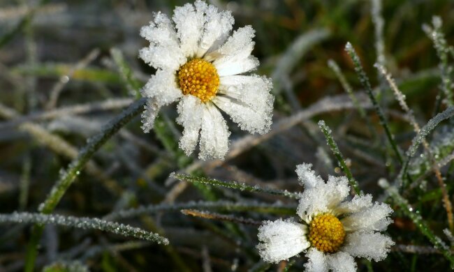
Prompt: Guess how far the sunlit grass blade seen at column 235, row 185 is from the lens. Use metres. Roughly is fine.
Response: 0.14 m

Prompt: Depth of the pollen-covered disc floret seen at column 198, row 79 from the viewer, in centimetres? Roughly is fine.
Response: 14 cm

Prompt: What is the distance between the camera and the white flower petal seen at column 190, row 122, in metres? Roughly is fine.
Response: 0.13 m

